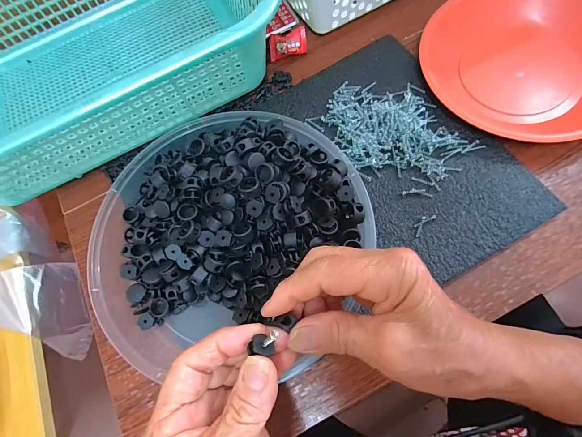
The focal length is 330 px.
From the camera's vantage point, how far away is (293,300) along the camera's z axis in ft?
0.60

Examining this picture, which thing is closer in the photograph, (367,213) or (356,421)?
(367,213)

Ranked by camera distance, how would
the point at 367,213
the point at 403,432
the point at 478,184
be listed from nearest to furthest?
the point at 367,213 < the point at 478,184 < the point at 403,432

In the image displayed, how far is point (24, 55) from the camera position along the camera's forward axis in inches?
17.15

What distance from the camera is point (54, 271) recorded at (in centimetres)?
34.9

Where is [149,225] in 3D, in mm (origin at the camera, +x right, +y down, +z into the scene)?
(-126, 6, 292)

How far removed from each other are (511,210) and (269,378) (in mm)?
247

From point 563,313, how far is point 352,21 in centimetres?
91.6

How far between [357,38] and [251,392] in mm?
376

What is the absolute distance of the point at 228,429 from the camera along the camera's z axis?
0.16 meters

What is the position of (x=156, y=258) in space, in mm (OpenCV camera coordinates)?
(-116, 34, 282)

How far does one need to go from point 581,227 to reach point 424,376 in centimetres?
24.5

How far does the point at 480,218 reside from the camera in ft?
0.93

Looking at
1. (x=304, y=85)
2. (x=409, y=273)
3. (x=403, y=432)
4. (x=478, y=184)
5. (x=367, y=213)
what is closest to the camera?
(x=409, y=273)

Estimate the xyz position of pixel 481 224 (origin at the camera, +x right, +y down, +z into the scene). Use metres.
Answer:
(0.163, 0.005, 0.282)

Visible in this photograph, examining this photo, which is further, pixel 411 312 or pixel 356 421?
pixel 356 421

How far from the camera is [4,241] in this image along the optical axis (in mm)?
335

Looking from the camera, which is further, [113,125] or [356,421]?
[356,421]

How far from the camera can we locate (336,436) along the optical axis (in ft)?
1.35

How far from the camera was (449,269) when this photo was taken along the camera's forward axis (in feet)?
0.89

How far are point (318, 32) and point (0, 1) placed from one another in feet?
1.26

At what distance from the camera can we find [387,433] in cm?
62.3
